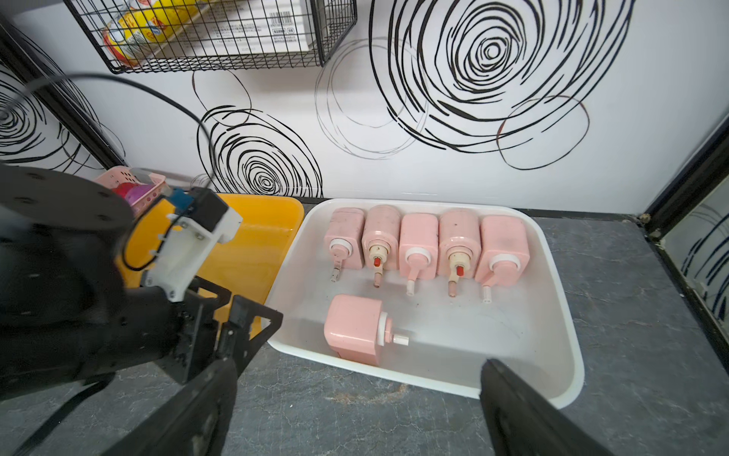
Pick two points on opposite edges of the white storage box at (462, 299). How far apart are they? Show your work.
Actual span ≈ 35.3 cm
Edges: (276, 277), (569, 312)
Span in pixels = √((569 − 276)² + (312 − 277)²) = 295 px
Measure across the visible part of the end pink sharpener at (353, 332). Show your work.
Actual span ≈ 7.4 cm
Edges: (332, 348), (383, 311)
Span in pixels = √((383 − 332)² + (348 − 311)²) = 63 px
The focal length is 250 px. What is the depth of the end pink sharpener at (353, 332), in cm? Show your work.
Distance from the camera = focal length × actual span ÷ span in pixels = 250 × 7.4 ÷ 63 = 29.4 cm
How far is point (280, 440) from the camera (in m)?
0.298
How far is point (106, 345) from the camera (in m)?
0.170
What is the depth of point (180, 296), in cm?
21.5
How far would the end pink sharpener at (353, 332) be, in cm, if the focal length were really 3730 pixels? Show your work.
Distance from the camera = focal length × actual span ÷ span in pixels = 3730 × 7.4 ÷ 63 = 438.1 cm
